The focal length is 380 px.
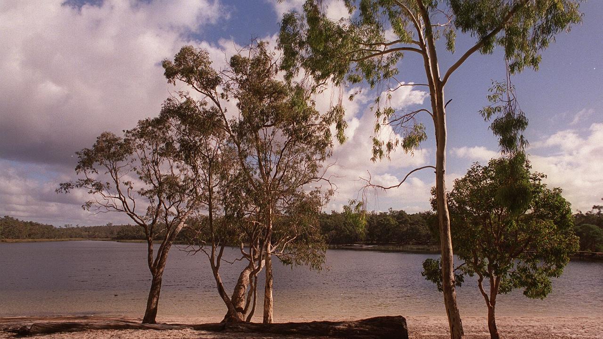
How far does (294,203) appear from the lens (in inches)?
444

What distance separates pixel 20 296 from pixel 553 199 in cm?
2757

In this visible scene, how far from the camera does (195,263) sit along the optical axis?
52594 mm

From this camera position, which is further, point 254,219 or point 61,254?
point 61,254

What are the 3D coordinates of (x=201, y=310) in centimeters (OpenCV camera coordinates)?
(-481, 681, 1845)

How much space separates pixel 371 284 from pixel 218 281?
20232 mm

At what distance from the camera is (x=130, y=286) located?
27.7 metres

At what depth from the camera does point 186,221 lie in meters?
13.5

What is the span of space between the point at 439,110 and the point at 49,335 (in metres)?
9.47

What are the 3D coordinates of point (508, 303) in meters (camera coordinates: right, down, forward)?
(11.05, 7.17, 20.45)

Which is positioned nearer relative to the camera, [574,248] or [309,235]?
[574,248]

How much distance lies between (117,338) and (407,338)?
6.00 metres

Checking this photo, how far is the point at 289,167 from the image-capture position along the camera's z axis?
11875 mm

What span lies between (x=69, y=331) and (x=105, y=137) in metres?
7.39

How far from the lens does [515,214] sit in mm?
7383

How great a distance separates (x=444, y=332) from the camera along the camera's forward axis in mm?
11883

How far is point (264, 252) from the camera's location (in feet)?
36.0

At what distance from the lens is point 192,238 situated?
12.4m

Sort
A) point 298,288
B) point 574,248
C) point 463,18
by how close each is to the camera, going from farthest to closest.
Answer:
1. point 298,288
2. point 574,248
3. point 463,18

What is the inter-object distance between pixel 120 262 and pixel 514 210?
54.5m

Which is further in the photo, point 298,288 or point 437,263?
point 298,288

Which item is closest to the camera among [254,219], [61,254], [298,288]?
[254,219]

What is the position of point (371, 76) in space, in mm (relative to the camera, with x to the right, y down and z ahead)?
(1753, -2332, 9586)
